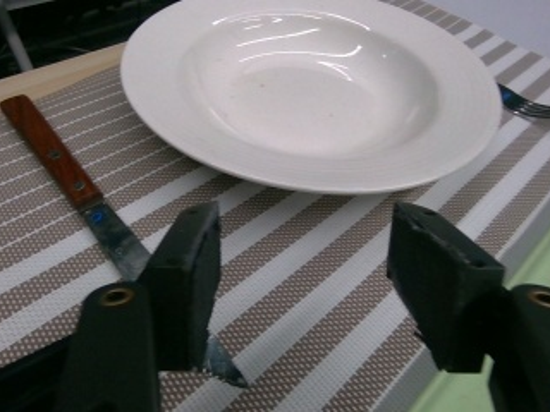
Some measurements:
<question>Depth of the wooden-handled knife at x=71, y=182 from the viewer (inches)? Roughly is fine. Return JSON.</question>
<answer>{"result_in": 7}</answer>
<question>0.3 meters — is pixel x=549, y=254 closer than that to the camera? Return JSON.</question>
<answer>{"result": true}</answer>
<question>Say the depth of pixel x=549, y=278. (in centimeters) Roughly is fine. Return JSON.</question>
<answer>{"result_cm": 17}</answer>
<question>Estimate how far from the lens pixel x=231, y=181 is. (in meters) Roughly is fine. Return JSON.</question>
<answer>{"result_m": 0.19}</answer>
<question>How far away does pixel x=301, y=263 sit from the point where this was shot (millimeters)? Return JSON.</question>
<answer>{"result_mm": 166}</answer>
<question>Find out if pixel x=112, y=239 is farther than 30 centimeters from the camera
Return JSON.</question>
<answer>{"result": false}</answer>
